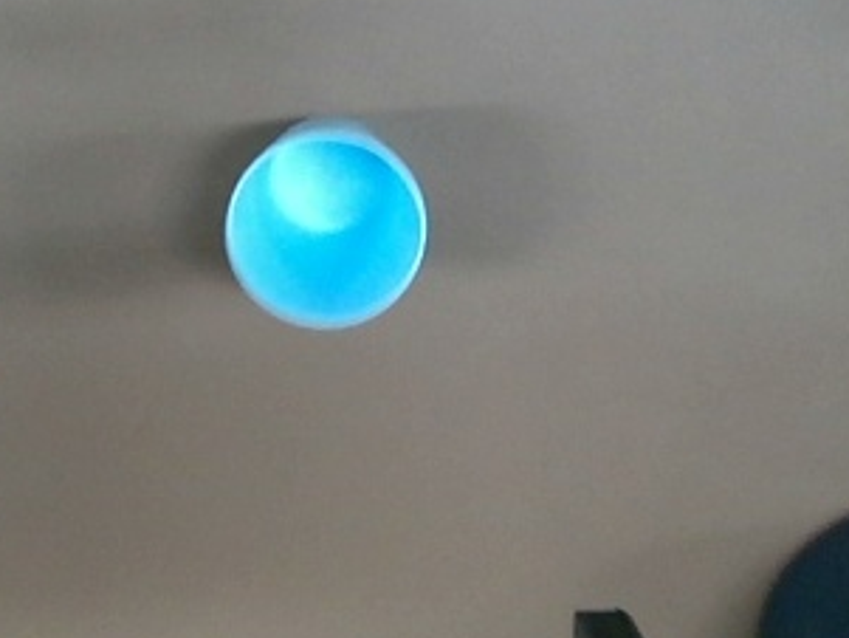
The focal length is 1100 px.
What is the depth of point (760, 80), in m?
0.48
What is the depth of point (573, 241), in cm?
50.1
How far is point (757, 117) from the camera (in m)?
0.48
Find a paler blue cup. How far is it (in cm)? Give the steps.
Location: (325, 213)
Edges: (255, 300), (396, 158)
Apparent size = √((396 - 255)² + (300 - 158)²) = 200 px
True size ≈ 8.7 cm
Distance = focal length × true size / apparent size = 1100 × 8.7 / 200 = 47.9 cm
